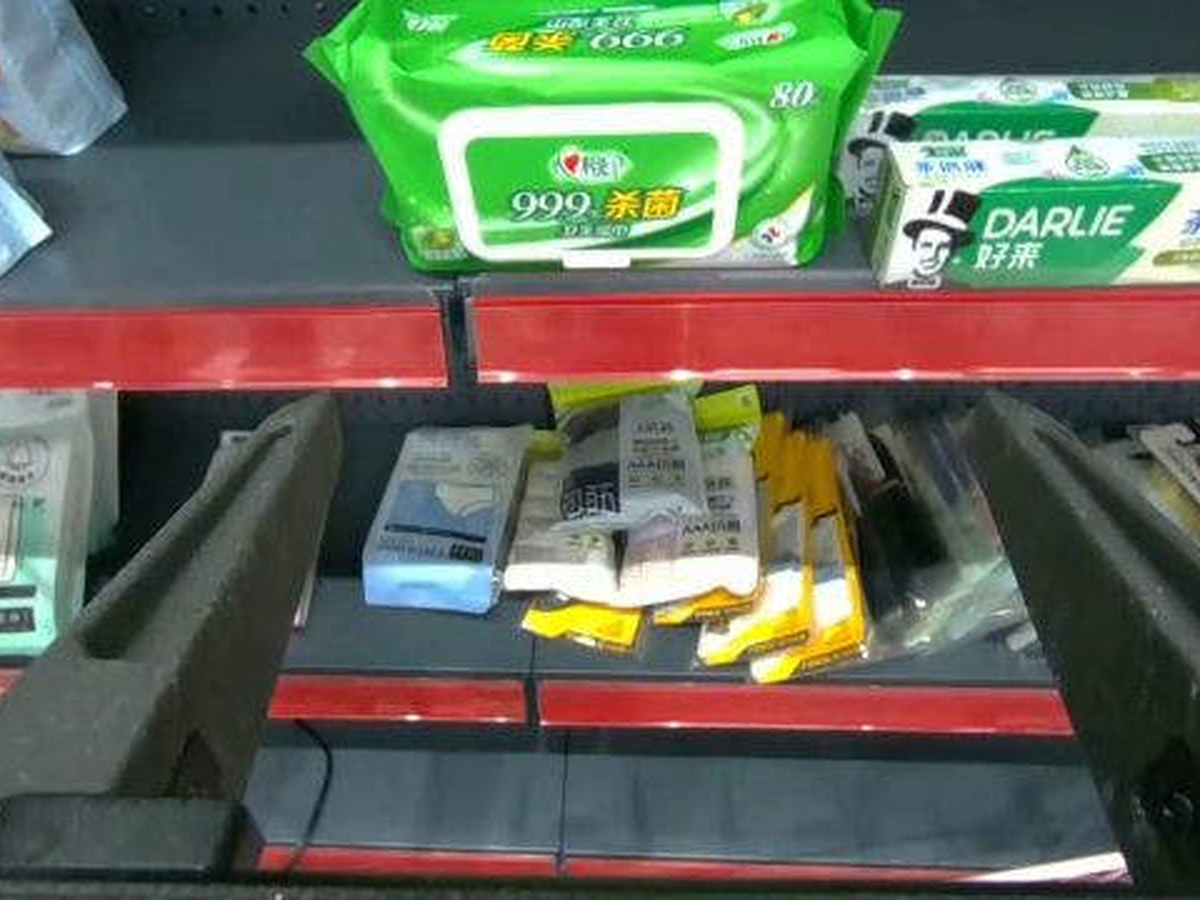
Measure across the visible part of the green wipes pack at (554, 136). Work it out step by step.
Actual span ≈ 18.5 cm
Edge pixels: (366, 136), (841, 136)
Span in pixels = 841 − 366 = 475 px
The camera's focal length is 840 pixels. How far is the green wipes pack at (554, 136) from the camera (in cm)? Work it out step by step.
Distance from the camera = focal length × actual span / span in pixels = 840 × 18.5 / 475 = 32.7 cm
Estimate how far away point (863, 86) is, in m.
0.307
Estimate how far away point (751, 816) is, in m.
0.962
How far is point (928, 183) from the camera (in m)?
0.334
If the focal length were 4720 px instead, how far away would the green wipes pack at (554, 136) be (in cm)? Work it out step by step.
Distance from the camera = focal length × actual span / span in pixels = 4720 × 18.5 / 475 = 183.8 cm
